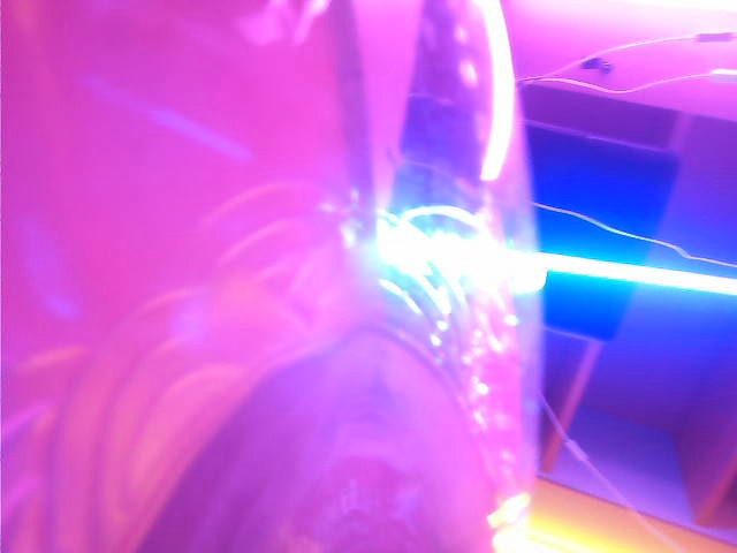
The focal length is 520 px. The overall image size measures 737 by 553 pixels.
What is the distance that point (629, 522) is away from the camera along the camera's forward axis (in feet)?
4.752

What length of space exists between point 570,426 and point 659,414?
271mm

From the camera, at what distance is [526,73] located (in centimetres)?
116.1

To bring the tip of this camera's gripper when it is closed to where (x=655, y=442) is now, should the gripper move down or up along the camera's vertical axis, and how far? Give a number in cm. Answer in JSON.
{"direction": "down", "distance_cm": 48.2}

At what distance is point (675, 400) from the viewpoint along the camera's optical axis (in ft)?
5.091

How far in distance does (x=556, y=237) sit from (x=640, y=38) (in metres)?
0.440

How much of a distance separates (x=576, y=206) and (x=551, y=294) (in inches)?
7.95

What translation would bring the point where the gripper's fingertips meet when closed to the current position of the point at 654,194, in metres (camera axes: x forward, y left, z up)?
(0.951, -0.565, 0.198)

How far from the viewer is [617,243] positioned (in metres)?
1.088

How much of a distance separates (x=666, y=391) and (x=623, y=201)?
0.772 metres

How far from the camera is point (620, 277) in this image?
3.602 ft

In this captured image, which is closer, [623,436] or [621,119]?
[621,119]

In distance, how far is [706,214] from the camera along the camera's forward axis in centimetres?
116.9

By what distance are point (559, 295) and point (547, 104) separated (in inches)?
16.81

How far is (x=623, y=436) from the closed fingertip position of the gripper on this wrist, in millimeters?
1759

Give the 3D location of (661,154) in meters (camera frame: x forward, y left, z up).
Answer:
(1.026, -0.558, 0.234)

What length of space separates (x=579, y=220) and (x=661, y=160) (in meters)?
0.185

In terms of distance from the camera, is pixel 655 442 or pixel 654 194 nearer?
pixel 654 194

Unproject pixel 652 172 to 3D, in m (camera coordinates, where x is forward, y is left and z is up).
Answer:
(1.040, -0.548, 0.203)

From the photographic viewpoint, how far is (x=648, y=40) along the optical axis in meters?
1.084

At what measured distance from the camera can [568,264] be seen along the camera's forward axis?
1123 millimetres

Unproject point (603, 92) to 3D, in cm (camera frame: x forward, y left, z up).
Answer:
(113.5, -49.4, 39.3)

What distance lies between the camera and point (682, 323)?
4.680 feet
